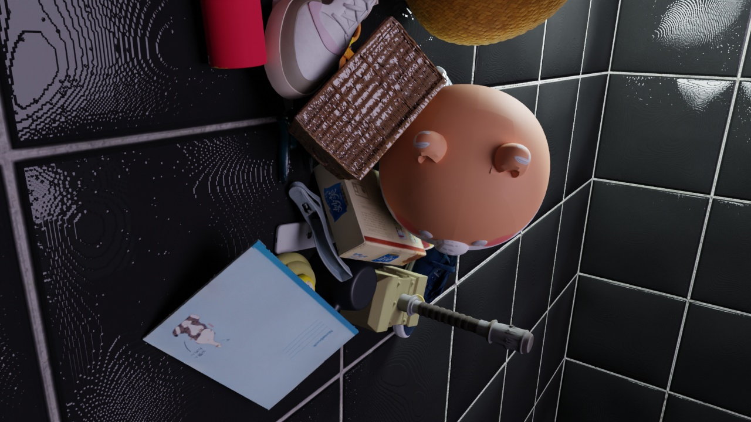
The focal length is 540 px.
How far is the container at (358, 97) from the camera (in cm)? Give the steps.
Edge pixels: (421, 49), (316, 160)
Real size across the view ≈ 20.8 cm
Size in the image = √((421 − 316)² + (160 − 49)²) = 153 px
Depth = focal length × real size ÷ size in the image = 540 × 20.8 ÷ 153 = 73.4 cm
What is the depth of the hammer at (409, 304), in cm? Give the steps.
Edge pixels: (341, 310), (531, 348)
Real size across the view ≈ 34.7 cm
Size in the image = √((531 − 341)² + (348 − 310)²) = 194 px
Depth = focal length × real size ÷ size in the image = 540 × 34.7 ÷ 194 = 96.6 cm
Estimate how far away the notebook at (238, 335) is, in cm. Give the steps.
Edge pixels: (145, 340), (357, 331)
Real size across the view ≈ 28.6 cm
Size in the image = √((357 − 145)² + (340 − 331)²) = 212 px
Depth = focal length × real size ÷ size in the image = 540 × 28.6 ÷ 212 = 72.8 cm
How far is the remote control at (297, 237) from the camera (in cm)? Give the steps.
Edge pixels: (275, 237), (314, 237)
Real size across the view ≈ 6.2 cm
Size in the image = 314 − 275 = 39 px
Depth = focal length × real size ÷ size in the image = 540 × 6.2 ÷ 39 = 85.8 cm
